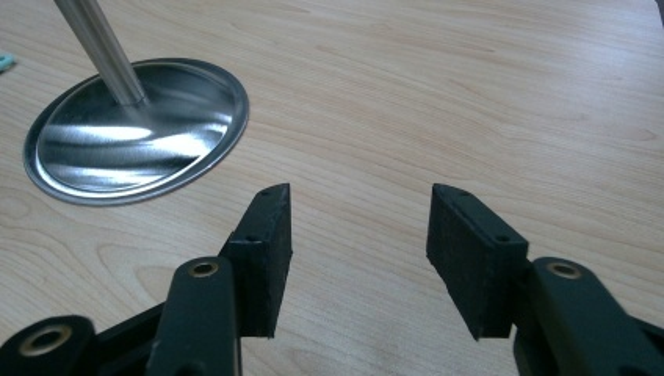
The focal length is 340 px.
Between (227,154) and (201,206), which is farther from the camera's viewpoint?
(227,154)

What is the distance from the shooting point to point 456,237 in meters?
0.086

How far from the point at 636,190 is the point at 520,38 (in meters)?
0.169

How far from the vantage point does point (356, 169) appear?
0.209 meters

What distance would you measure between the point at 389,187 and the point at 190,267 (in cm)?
14.7

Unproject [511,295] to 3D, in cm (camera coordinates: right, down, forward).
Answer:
(3.9, 2.3, 7.3)

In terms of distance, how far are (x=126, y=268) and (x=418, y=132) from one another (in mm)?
190

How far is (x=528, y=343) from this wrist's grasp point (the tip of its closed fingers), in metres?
0.059

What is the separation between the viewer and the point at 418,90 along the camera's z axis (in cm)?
25.5

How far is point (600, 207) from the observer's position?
0.192 metres

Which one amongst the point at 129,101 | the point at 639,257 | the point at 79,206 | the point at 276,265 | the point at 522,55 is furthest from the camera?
the point at 522,55

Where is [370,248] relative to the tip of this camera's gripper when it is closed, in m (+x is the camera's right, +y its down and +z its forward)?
(0.012, 0.023, 0.065)

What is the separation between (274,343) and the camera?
5.87 inches

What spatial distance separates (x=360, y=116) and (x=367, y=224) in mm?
87

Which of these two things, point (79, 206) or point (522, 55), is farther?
point (522, 55)

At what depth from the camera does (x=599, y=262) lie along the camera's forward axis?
171mm

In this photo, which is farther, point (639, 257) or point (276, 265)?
point (639, 257)

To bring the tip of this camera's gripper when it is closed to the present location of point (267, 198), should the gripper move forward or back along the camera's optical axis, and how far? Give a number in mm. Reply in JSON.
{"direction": "back", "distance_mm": 18}

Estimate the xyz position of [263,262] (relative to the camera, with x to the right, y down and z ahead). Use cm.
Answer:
(-1.4, 1.6, 7.2)

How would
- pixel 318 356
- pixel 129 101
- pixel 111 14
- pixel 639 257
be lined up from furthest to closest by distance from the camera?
pixel 111 14
pixel 129 101
pixel 639 257
pixel 318 356

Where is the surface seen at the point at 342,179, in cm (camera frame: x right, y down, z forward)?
(0.7, -0.6, 20.5)

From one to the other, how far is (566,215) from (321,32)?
9.47 inches

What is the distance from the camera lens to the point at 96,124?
0.220m

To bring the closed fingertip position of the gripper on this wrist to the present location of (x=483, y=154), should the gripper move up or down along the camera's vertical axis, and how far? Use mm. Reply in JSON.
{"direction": "up", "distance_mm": 30}

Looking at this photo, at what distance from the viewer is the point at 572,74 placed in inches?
10.52

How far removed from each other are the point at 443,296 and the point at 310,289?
2.51 inches

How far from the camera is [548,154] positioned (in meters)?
0.216
